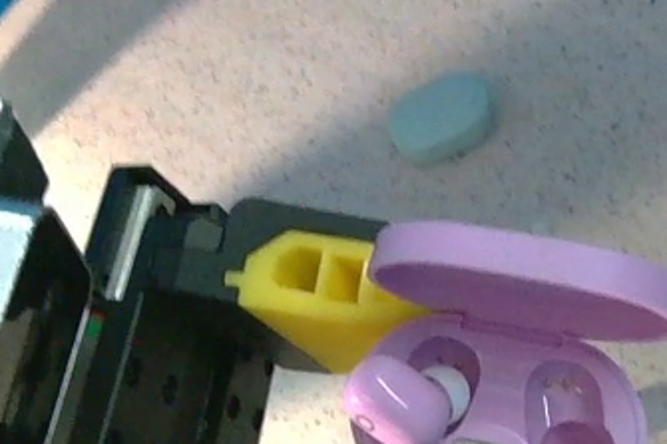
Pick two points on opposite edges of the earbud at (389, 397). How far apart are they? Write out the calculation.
Actual size ≈ 2.2 cm
Edges: (347, 383), (454, 419)
Apparent size = sqrt((454 - 347)^2 + (419 - 383)^2) = 113 px
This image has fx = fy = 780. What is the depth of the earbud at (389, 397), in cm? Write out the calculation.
Distance = focal length * actual size / apparent size = 780 * 2.2 / 113 = 15.2 cm
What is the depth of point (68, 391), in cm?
16.6
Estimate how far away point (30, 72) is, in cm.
57.7
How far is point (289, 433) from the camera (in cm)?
41.4
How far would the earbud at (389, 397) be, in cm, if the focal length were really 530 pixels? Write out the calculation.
Distance = focal length * actual size / apparent size = 530 * 2.2 / 113 = 10.3 cm
